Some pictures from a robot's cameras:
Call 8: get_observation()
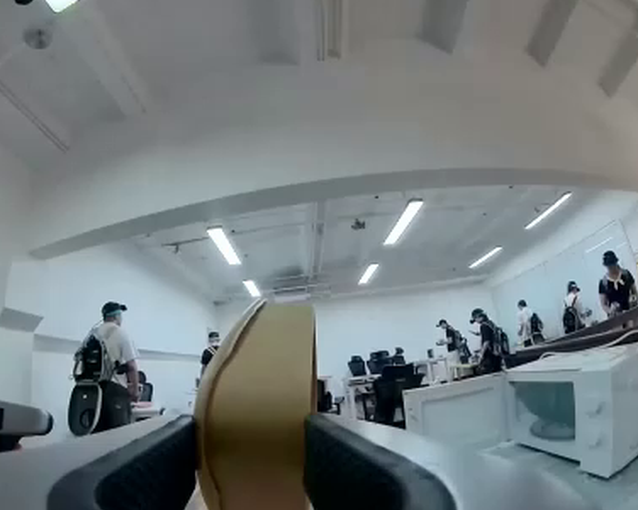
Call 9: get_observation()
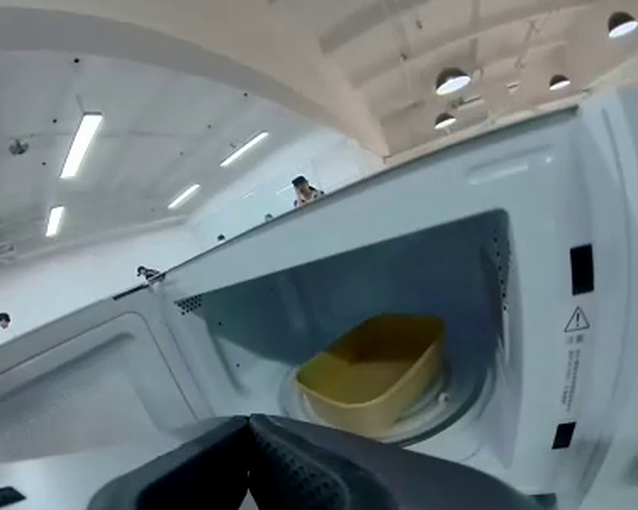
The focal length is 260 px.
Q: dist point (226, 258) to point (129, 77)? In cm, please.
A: Approximately 393cm.
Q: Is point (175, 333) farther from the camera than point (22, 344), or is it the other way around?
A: Point (175, 333).
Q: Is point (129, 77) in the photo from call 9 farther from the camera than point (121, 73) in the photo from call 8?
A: Yes.
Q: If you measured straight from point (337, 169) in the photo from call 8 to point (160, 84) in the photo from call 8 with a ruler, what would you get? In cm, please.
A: Approximately 185cm.
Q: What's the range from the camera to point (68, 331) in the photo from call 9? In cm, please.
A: Approximately 15cm.
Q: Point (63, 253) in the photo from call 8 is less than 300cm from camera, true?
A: Yes.
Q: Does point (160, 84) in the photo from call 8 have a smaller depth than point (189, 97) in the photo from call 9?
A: Yes.
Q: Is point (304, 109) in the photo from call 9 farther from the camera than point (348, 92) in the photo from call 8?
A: Yes.
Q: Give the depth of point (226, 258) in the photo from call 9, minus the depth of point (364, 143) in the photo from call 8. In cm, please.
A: -152cm.
